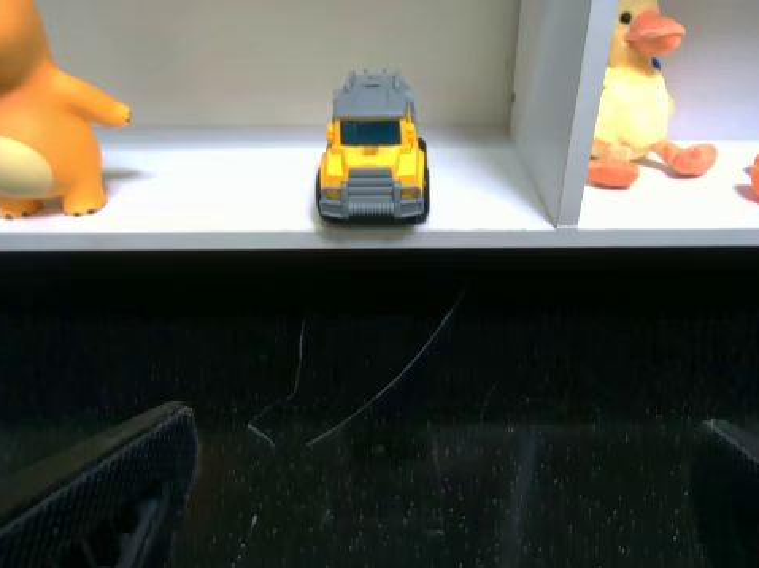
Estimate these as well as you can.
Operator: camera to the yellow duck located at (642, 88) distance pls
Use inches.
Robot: 13.3 inches
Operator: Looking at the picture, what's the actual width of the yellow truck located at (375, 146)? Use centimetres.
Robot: 5.4 centimetres
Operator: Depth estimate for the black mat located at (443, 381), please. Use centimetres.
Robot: 32.4 centimetres
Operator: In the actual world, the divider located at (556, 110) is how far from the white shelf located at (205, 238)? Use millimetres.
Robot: 213 millimetres
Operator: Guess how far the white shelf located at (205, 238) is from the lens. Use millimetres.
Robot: 296 millimetres
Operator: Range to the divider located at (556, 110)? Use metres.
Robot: 0.290 metres
